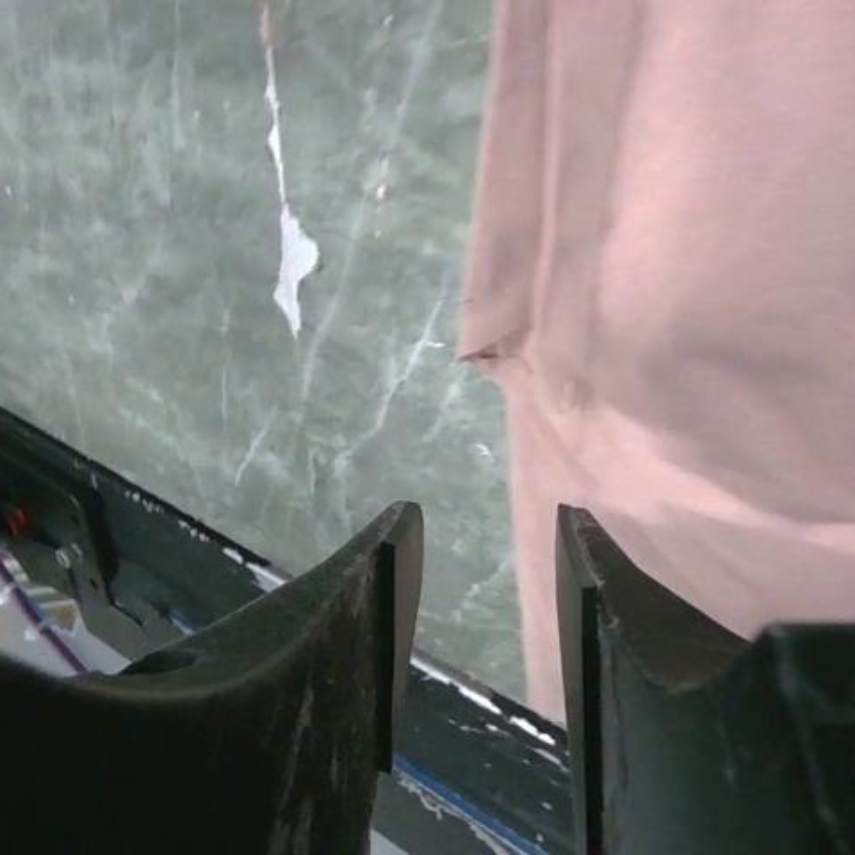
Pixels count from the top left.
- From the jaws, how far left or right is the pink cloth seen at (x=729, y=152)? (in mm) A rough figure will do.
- 44mm to the right.
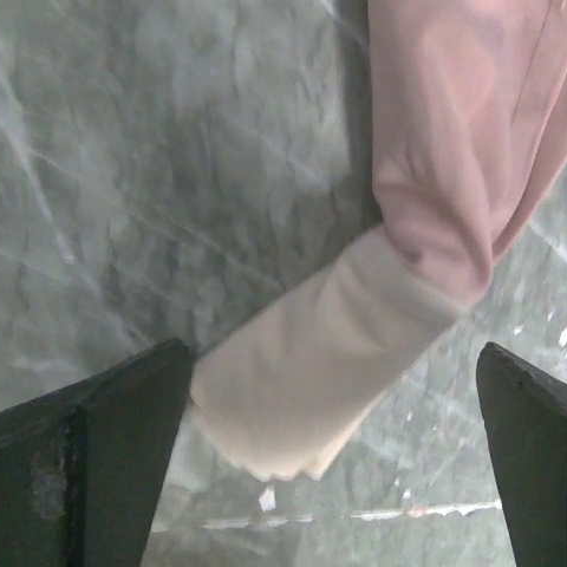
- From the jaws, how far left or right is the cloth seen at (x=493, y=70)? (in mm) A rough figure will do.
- 48mm to the right.
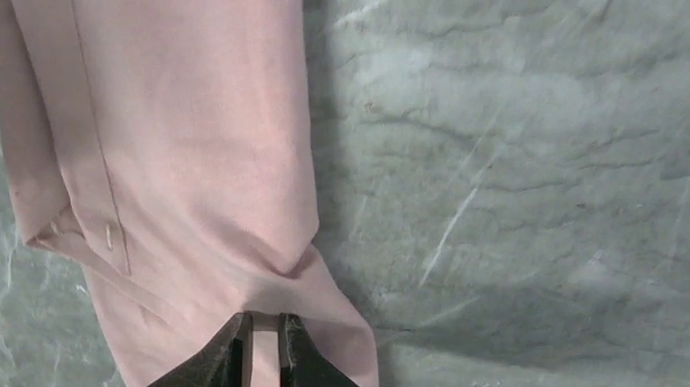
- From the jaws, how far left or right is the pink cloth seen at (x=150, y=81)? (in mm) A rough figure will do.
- 28mm to the left.
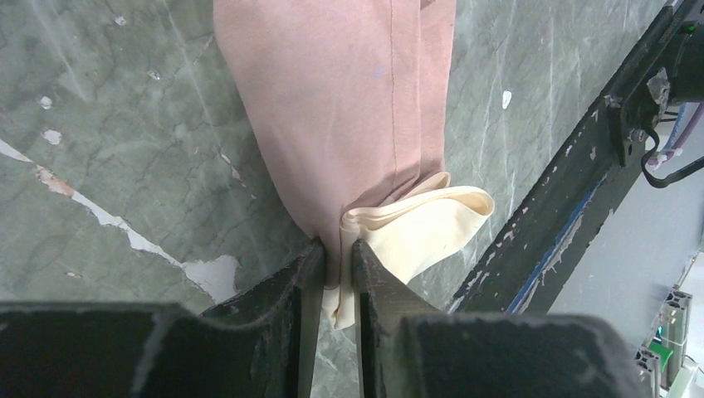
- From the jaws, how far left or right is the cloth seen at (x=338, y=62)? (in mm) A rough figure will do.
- 1mm to the right.
